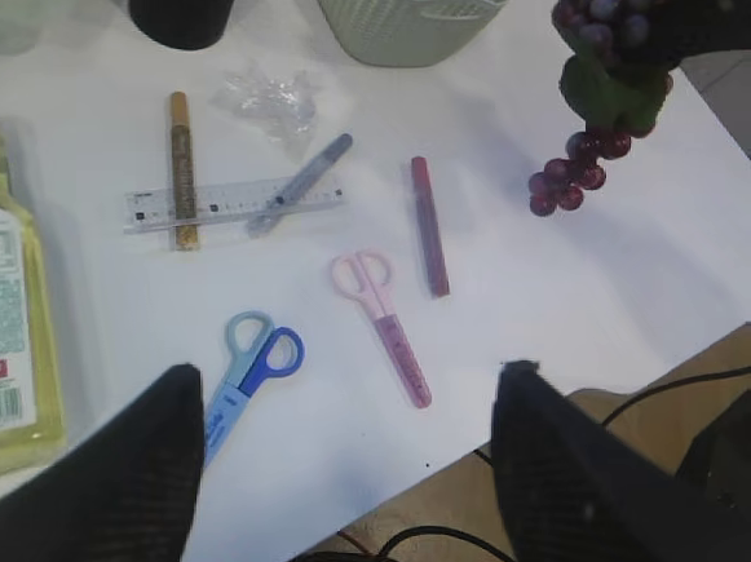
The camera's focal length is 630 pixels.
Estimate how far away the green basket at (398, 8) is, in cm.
56.3
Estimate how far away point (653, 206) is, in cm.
64.9
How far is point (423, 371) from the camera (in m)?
0.456
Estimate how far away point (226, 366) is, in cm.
40.2
